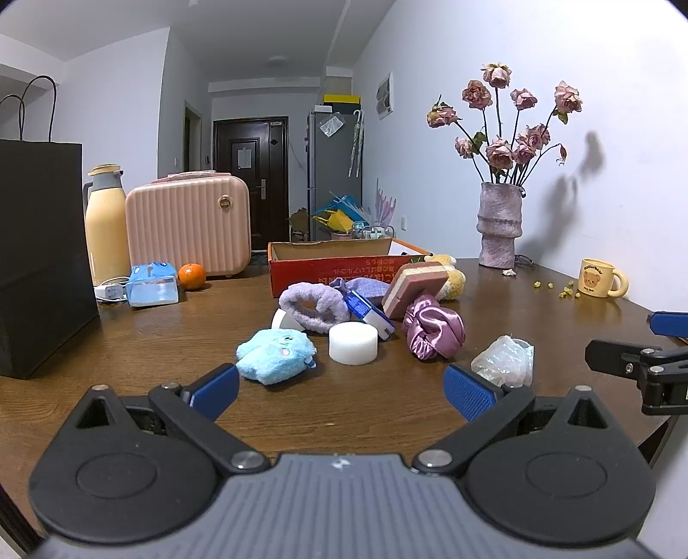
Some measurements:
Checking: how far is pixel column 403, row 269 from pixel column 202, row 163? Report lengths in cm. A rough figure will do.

about 443 cm

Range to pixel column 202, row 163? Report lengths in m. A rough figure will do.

about 3.98 m

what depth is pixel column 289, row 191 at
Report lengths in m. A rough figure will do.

about 4.87 m

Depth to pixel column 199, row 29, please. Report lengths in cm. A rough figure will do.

about 221 cm

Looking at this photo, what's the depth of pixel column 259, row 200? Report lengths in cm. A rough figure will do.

about 483 cm

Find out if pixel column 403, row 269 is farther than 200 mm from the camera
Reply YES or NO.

YES

